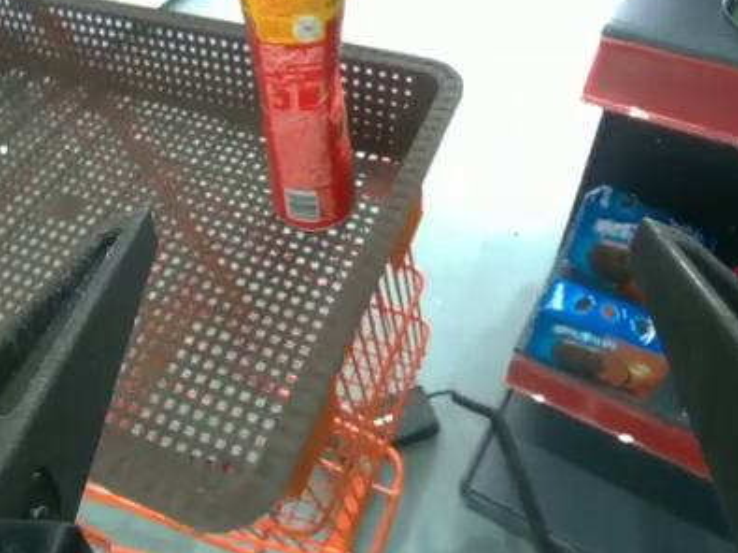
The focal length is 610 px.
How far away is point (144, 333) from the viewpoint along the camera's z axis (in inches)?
16.65

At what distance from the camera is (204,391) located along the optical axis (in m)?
0.40

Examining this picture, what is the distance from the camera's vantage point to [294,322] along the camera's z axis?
16.72 inches

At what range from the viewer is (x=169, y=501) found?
0.27 m

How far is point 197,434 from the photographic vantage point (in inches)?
15.01

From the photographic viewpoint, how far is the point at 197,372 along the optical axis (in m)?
0.41

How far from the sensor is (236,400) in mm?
394

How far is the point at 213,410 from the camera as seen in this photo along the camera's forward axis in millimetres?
390

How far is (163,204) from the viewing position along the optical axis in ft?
1.60
